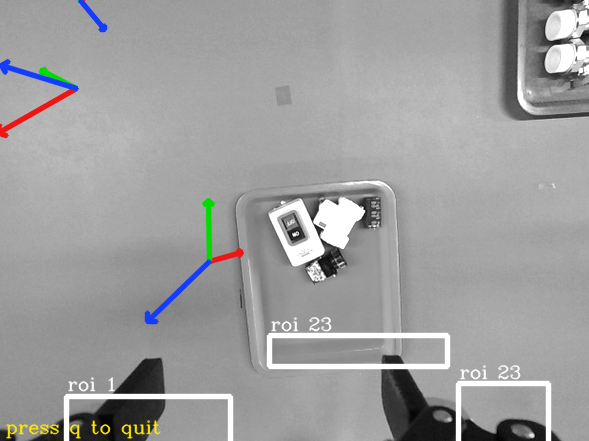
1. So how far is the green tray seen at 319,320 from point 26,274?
Looks like 20.8in.
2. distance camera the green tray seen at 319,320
Looks like 25.9in.
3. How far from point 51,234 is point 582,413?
About 40.5in apart.
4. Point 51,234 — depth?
It's about 25.3in away.
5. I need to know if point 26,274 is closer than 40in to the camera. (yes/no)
yes
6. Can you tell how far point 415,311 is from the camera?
Depth: 25.9in.
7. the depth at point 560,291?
25.6in, roughly.
